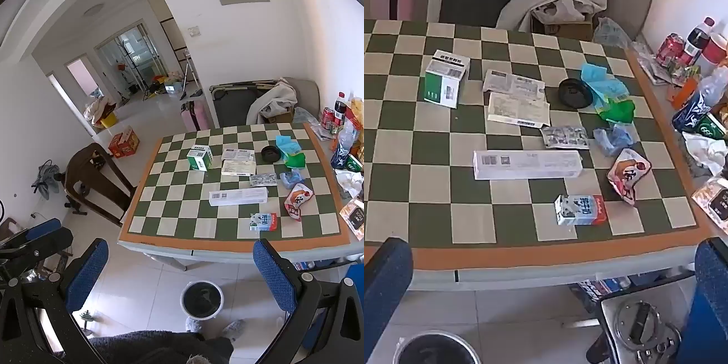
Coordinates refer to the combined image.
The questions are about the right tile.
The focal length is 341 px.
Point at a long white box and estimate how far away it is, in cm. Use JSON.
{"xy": [527, 164], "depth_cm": 68.5}
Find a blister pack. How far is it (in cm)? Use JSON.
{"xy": [563, 135], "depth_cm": 78.7}
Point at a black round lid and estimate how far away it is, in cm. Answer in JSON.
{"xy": [573, 92], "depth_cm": 87.5}
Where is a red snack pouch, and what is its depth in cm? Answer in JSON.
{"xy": [628, 174], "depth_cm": 74.7}
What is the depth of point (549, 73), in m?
0.92
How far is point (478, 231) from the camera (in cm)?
58.4
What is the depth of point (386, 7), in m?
1.51
